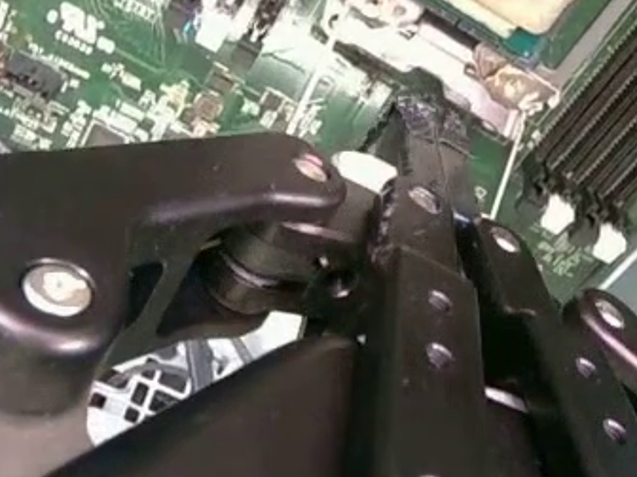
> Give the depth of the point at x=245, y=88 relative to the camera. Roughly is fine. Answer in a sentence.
I'd say 228 mm.
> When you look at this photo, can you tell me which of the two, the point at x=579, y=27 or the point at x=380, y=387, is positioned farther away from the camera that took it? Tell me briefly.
Farther: the point at x=579, y=27
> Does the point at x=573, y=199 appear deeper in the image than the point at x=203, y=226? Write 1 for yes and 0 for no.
1
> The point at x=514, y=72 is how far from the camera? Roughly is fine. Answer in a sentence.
It's 210 mm away.
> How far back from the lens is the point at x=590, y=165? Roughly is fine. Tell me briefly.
Somewhere near 227 mm.
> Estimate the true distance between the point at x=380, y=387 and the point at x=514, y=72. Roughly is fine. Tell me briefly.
156 mm or so.
